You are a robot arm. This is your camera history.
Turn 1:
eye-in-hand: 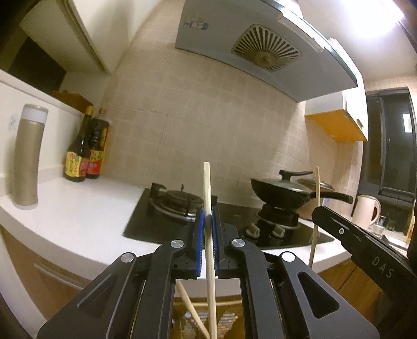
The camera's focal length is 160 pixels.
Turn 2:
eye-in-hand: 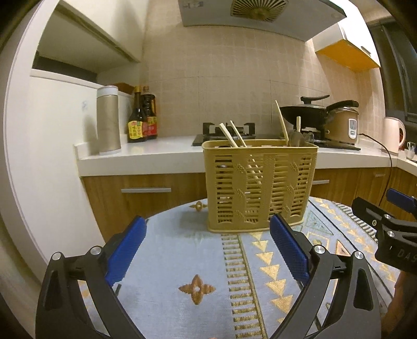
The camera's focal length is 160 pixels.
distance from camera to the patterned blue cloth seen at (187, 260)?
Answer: Approx. 0.205 metres.
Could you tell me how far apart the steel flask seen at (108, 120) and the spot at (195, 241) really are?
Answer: Approx. 0.389 metres.
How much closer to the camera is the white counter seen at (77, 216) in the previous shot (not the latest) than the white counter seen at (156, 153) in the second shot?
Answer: 0.118 metres.
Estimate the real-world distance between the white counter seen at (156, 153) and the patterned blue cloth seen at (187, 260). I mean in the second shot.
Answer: Approx. 0.248 metres.
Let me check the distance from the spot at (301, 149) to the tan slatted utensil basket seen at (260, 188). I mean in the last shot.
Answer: Approx. 0.086 metres.
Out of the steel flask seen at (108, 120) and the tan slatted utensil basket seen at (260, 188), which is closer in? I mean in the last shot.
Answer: The tan slatted utensil basket.
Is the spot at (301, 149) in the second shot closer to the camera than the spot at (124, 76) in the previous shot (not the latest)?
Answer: Yes.
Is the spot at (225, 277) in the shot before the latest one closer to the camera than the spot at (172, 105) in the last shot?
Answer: Yes.
